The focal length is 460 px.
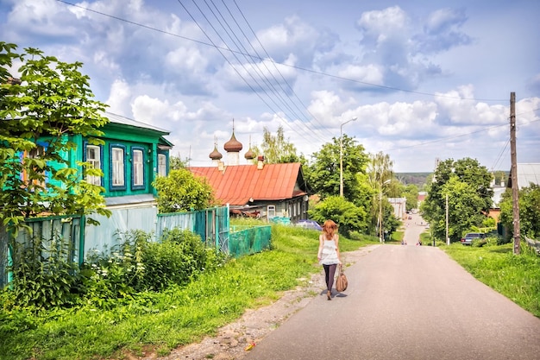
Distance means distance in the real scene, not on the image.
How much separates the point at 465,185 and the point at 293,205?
29.9 meters

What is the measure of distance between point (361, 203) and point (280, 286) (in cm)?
3961

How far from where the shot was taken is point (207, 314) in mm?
8203

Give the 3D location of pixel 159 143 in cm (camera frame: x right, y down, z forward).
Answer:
(-540, -176, 2247)

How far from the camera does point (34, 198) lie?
8109 mm

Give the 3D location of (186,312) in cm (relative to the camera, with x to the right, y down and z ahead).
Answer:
(-149, 236, 826)

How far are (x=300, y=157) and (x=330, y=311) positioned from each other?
5265 cm

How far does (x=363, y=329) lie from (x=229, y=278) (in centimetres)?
492

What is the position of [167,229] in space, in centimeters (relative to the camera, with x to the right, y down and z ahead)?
(-269, 129, 1215)

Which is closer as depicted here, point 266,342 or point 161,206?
point 266,342

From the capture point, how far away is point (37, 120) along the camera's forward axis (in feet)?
28.2

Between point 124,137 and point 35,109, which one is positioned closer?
point 35,109

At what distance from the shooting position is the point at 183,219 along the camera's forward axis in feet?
43.3

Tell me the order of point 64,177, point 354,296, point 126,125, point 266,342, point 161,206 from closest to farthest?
point 266,342
point 64,177
point 354,296
point 161,206
point 126,125

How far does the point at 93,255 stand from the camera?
914 cm

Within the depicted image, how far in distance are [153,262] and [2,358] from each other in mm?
4406

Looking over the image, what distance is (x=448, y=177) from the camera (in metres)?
67.5

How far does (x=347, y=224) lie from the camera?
40.2m

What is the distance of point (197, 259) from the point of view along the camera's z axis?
40.4ft

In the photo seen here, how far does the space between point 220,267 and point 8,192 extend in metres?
6.96

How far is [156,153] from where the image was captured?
21.5 metres

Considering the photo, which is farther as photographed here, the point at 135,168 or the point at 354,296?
the point at 135,168

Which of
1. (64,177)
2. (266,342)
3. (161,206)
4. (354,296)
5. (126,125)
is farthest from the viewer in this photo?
(126,125)
